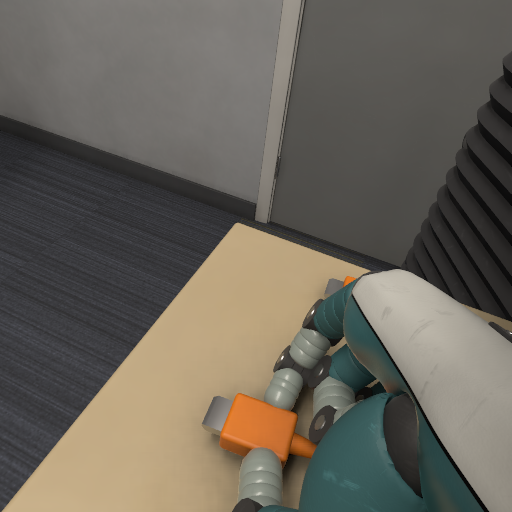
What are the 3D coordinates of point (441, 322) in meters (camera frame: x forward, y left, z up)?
(0.100, -0.045, -0.016)

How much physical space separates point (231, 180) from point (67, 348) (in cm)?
81.0

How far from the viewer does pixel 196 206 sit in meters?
1.651

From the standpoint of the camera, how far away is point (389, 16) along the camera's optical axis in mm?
1048

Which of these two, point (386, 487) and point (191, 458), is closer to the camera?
point (386, 487)

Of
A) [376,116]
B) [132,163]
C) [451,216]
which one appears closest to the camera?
[451,216]

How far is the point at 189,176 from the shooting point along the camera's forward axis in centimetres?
162.9

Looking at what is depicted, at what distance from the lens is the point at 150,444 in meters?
0.176

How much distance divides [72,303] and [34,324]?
0.116 meters

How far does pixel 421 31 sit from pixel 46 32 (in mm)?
1289

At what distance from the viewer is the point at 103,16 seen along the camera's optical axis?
135.9 centimetres

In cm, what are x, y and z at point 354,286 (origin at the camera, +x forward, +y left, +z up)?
(14.6, -3.5, -1.1)

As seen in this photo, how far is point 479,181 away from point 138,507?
0.627 metres

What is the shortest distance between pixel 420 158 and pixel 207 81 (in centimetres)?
72.1

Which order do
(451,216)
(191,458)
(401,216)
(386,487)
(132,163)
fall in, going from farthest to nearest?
1. (132,163)
2. (401,216)
3. (451,216)
4. (191,458)
5. (386,487)

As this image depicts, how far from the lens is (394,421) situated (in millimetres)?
90

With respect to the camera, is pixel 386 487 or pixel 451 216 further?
pixel 451 216

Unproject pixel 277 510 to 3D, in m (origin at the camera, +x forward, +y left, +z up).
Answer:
(0.127, -0.007, -0.079)

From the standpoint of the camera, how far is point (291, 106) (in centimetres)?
129.9

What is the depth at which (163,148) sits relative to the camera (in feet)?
5.237

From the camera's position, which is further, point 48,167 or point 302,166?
point 48,167

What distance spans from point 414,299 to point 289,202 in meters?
1.431

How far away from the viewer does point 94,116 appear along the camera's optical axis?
1.642 m
